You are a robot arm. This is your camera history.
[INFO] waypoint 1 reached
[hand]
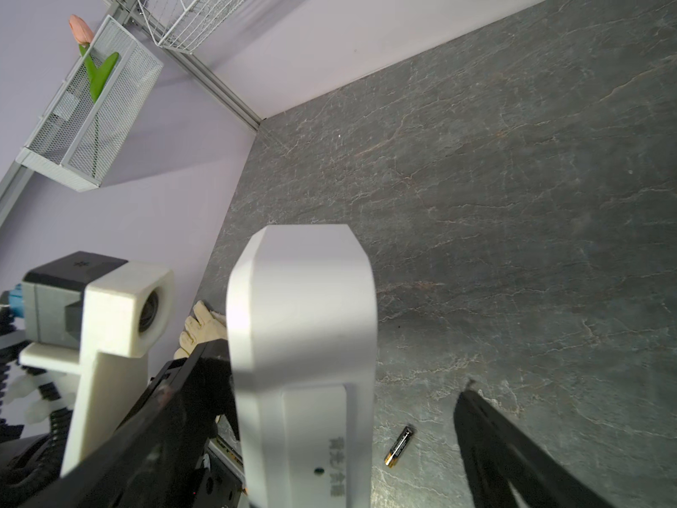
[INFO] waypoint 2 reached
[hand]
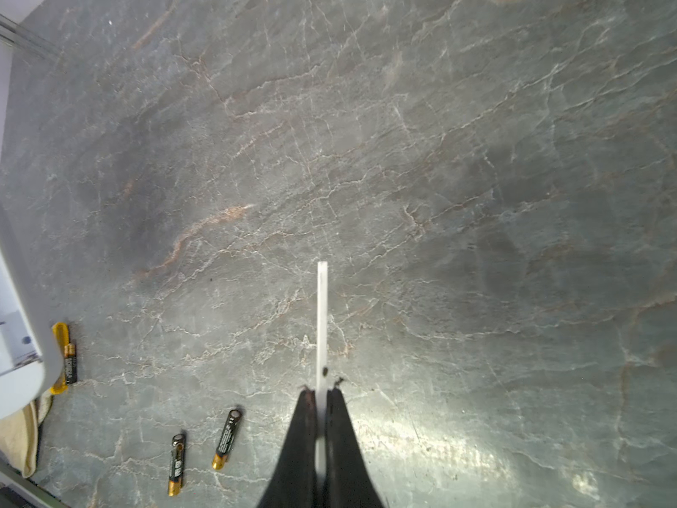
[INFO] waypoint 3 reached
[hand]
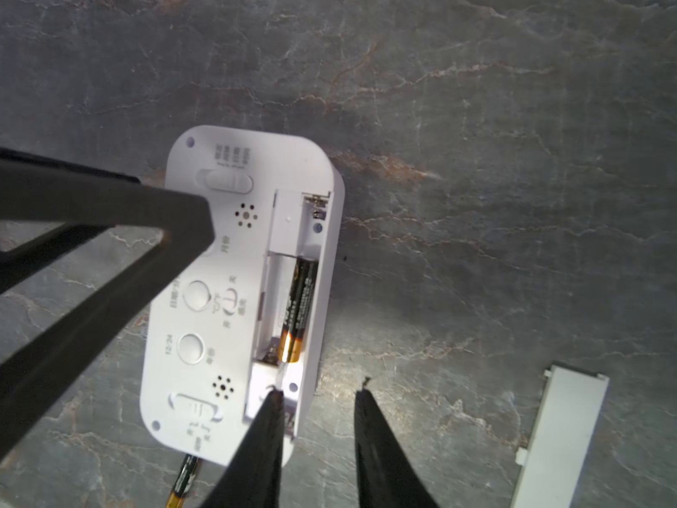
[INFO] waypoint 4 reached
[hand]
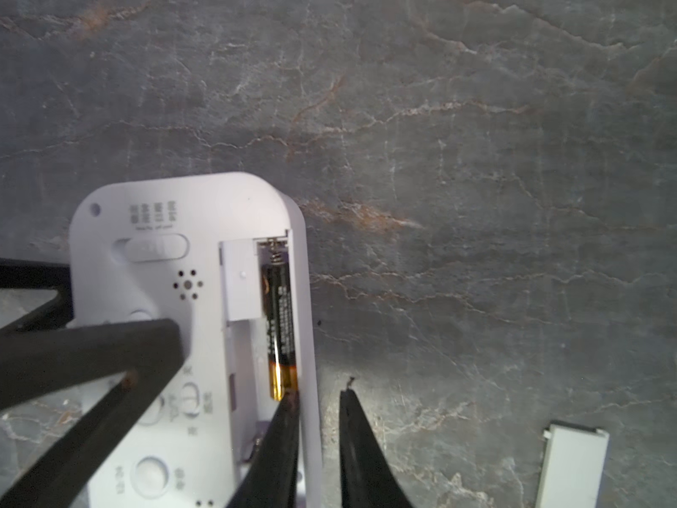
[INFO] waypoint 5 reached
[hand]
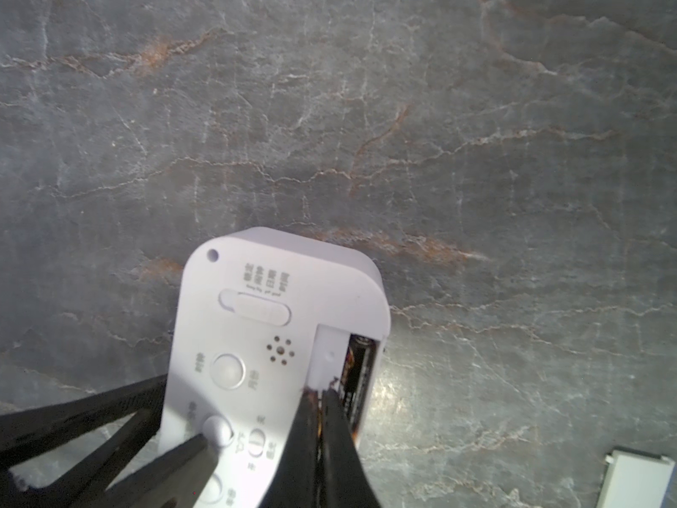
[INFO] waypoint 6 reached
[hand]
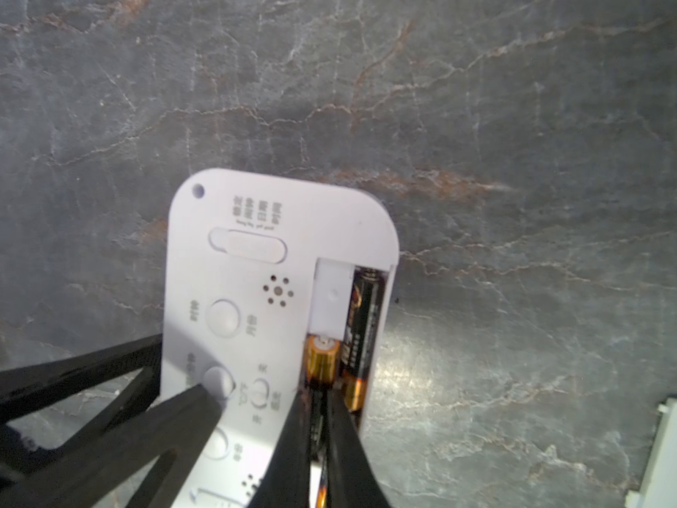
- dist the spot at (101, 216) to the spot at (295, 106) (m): 0.12
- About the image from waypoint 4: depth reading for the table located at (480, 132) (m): 0.14
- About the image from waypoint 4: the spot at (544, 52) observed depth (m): 0.14
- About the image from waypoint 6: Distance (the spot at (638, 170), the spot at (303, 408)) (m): 0.15
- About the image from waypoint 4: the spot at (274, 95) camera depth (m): 0.13
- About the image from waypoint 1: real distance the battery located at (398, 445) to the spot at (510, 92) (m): 0.44
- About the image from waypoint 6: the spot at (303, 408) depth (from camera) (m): 0.08
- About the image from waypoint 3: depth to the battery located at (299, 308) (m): 0.12
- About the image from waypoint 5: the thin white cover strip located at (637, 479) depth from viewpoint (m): 0.15
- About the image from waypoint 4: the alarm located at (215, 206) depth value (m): 0.08
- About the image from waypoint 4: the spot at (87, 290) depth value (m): 0.08
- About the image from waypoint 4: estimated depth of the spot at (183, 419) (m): 0.09
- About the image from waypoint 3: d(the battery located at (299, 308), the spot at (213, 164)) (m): 0.07
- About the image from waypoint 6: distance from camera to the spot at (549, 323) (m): 0.13
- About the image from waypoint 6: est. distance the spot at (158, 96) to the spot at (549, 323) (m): 0.20
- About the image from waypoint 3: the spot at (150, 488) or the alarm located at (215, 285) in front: alarm located at (215, 285)
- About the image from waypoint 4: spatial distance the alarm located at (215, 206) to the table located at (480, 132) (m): 0.12
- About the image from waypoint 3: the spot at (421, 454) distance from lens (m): 0.16
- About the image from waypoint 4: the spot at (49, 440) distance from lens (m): 0.14
